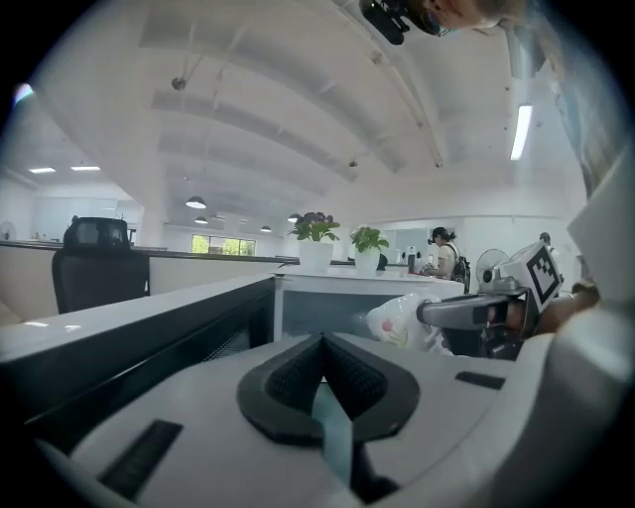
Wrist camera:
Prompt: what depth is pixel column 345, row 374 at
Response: Looks like 0.07 m.

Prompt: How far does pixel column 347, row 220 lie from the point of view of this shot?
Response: Approximately 4.84 m.

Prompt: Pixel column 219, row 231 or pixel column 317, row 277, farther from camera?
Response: Pixel column 219, row 231, by depth.

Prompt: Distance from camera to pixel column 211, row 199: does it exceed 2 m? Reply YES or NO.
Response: YES.

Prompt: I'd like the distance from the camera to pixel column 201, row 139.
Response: That's 2.42 m.

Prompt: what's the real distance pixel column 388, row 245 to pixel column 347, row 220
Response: About 4.59 m.

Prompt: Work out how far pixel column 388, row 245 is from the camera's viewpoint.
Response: 0.44 m.

